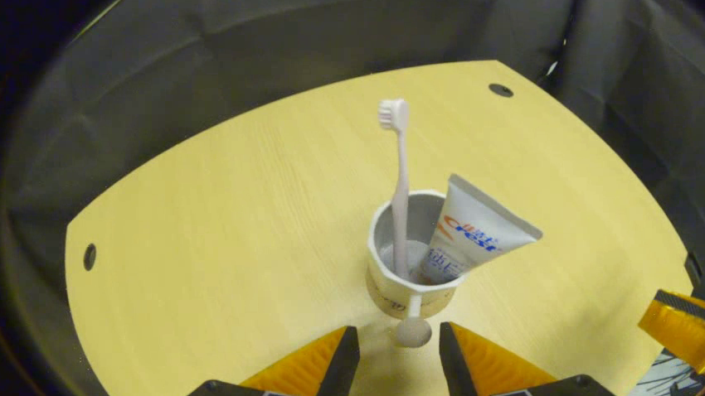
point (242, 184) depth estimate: 0.337m
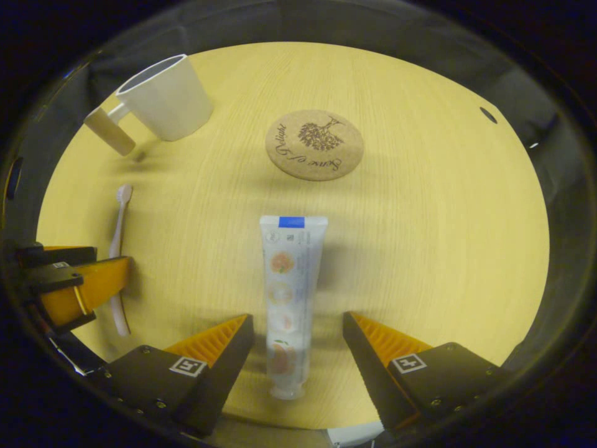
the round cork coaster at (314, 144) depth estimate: 0.165m
